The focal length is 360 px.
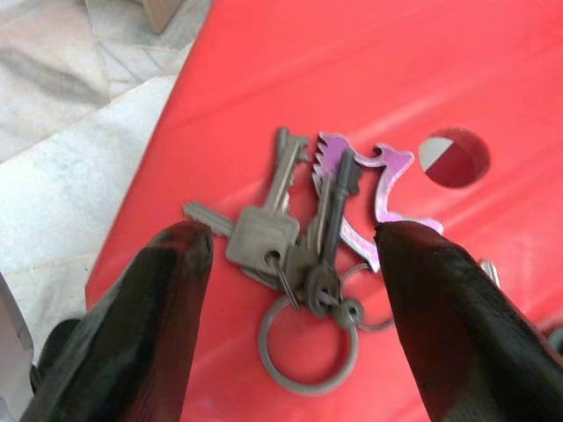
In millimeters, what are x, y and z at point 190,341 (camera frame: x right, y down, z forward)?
(-20, 30, 78)

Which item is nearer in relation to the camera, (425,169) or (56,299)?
(425,169)

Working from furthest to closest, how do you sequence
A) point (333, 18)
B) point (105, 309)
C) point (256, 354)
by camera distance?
1. point (333, 18)
2. point (256, 354)
3. point (105, 309)

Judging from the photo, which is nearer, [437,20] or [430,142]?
[430,142]

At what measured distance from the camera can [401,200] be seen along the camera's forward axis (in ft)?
0.47

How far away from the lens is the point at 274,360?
120 millimetres

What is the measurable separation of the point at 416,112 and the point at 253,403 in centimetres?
13.4

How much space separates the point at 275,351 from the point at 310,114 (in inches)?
3.81

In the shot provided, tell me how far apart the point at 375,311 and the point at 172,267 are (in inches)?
3.17

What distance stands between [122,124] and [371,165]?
1.964 ft

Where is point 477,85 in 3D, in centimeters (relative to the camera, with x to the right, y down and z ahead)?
(9.1, -5.7, 16.4)

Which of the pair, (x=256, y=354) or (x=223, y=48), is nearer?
(x=256, y=354)

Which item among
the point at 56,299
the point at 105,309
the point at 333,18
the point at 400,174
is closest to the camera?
the point at 105,309

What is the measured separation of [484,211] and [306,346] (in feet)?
0.29

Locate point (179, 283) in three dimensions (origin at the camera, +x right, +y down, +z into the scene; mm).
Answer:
(-19, 15, 68)

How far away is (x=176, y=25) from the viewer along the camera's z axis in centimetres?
71.4

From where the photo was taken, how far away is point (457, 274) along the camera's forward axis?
6.6 cm

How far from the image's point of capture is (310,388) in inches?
4.52

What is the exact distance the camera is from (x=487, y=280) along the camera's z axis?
0.07m

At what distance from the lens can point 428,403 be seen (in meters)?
0.07

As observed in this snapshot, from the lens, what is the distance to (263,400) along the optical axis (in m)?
0.12

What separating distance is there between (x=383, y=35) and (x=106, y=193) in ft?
1.78

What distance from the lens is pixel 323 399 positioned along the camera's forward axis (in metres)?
0.12
